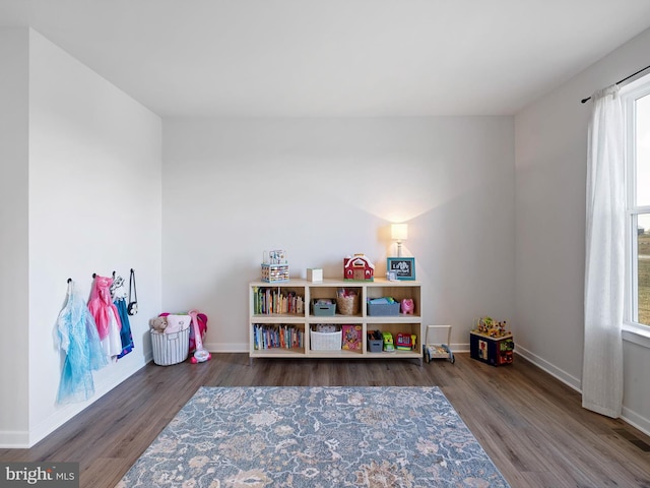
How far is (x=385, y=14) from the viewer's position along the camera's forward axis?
1.96m

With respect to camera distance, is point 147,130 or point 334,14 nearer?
point 334,14

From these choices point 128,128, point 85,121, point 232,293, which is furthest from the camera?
point 232,293

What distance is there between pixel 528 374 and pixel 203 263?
3514mm

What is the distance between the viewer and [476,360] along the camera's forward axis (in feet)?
11.3

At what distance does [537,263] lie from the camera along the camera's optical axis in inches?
129

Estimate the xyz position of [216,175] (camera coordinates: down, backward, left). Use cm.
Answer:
(-78, -371, 123)

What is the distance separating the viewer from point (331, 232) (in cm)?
371

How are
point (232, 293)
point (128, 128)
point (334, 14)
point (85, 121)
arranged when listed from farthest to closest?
point (232, 293) > point (128, 128) > point (85, 121) > point (334, 14)

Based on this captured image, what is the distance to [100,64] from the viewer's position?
8.39ft

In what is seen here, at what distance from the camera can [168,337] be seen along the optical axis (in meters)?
3.29

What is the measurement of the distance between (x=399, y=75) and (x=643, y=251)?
7.35 ft

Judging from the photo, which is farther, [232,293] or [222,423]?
[232,293]

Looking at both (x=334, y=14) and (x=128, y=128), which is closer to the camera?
(x=334, y=14)

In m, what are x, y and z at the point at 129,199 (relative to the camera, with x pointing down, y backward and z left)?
(-0.43, -3.15, 1.89)

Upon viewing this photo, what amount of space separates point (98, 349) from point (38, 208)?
1.11 meters

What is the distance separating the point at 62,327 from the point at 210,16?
2286 millimetres

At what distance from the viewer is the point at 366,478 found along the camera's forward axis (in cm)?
175

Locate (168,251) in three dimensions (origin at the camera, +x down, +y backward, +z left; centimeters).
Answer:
(9, -372, 179)

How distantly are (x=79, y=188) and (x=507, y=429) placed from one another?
140 inches

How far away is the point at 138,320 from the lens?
3.28 m

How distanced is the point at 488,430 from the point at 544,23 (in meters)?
2.67

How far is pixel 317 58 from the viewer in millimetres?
2445
